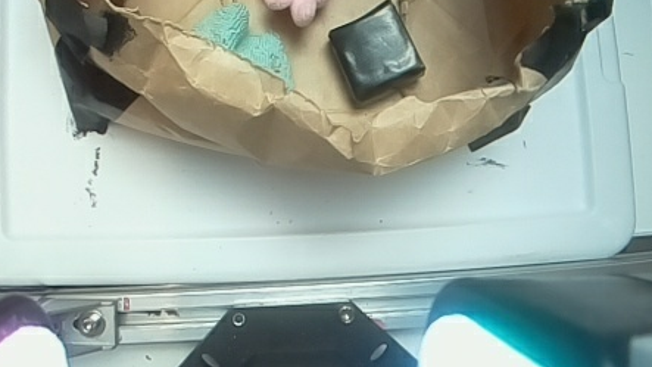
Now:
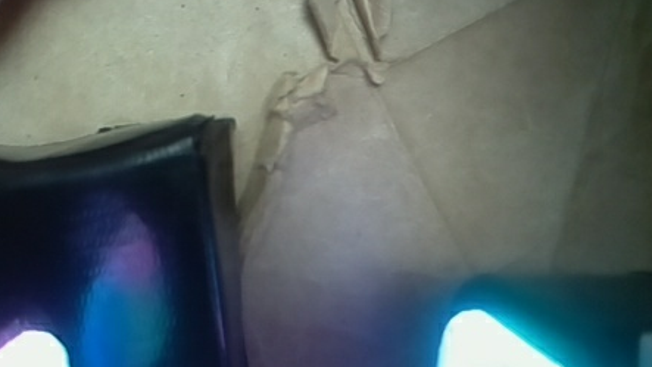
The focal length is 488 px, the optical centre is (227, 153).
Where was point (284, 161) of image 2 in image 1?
[406, 14]
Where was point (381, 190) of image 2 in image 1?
[433, 14]
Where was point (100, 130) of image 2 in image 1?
[358, 20]
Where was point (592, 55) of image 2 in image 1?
out of view
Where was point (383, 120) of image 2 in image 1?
out of view
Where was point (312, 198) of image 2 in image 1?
[416, 21]
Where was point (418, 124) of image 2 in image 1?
out of view
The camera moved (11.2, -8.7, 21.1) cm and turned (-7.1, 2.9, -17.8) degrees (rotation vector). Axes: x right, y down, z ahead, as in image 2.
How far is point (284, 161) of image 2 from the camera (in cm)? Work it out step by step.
In image 1: (406, 14)
Lens distortion: small
Without the rotation = (406, 14) rotated by (7.1, -2.9, 17.8) degrees = (428, 10)
Parallax in y = 10 − 161 = -151 px
Pixels from centre = 10 − 153 = -143 px
Depth = (focal length × move down − pixels from centre × move ahead) / parallax = (488 × (-8.7) − (-143) × 21.1) / (-151) = (-4245.6 − (-3017.3)) / (-151) = -1228.3 / (-151) = 8.1 cm
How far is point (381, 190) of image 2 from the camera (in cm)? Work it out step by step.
In image 1: (433, 14)
Lens distortion: small
Without the rotation = (433, 14) rotated by (7.1, -2.9, 17.8) degrees = (454, 19)
Parallax in y = 19 − 190 = -171 px
Pixels from centre = 19 − 153 = -134 px
Depth = (focal length × move down − pixels from centre × move ahead) / parallax = (488 × (-8.7) − (-134) × 21.1) / (-171) = (-4245.6 − (-2827.4)) / (-171) = -1418.2 / (-171) = 8.3 cm
